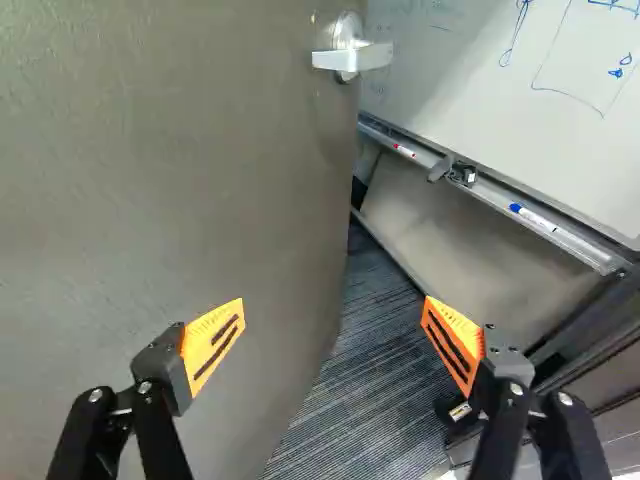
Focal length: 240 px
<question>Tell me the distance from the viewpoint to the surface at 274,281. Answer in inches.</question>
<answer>16.2 inches</answer>
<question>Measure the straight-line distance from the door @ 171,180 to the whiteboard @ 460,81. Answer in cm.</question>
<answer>86.5 centimeters</answer>
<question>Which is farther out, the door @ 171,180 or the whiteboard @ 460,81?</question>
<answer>The whiteboard</answer>
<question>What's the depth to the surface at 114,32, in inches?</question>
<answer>5.6 inches</answer>
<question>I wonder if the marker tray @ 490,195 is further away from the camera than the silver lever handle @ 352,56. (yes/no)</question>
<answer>Yes</answer>
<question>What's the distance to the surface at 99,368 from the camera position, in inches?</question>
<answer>7.9 inches</answer>
